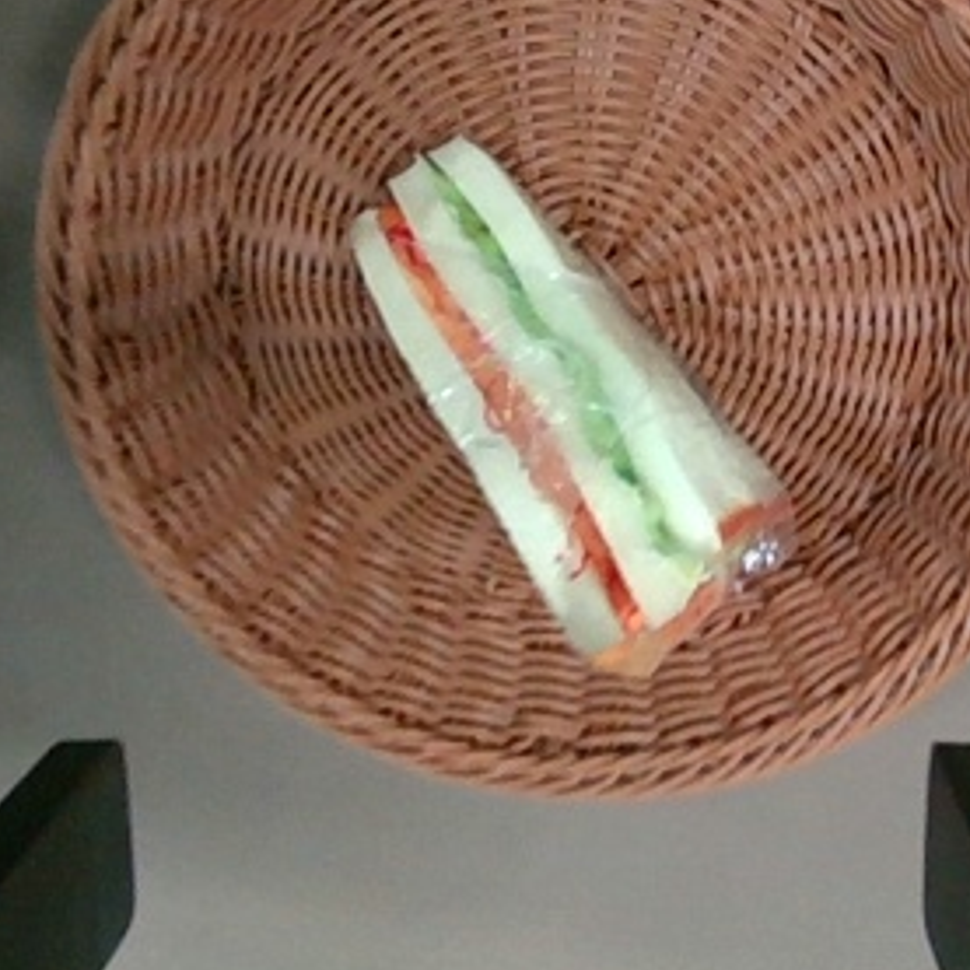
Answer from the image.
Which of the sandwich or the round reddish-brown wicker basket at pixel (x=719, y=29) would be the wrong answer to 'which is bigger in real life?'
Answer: The sandwich
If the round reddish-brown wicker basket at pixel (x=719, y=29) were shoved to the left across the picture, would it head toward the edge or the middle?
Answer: The middle
